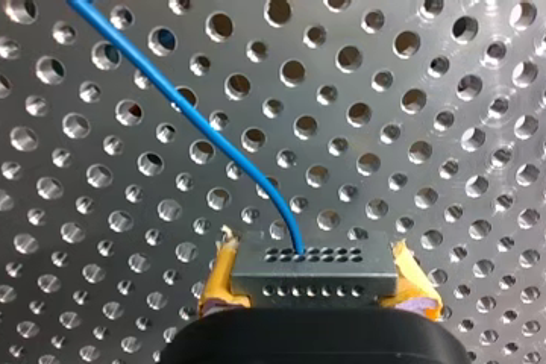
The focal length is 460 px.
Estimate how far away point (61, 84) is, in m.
0.16
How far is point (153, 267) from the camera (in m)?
0.19
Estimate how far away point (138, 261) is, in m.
0.19
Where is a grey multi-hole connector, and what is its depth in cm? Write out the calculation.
Location: (343, 275)
Endpoints: (234, 269), (395, 269)
Size in the image = 395 - 234 = 161 px
True size ~ 4.0 cm
Depth = focal length * true size / size in the image = 460 * 4.0 / 161 = 11.4 cm
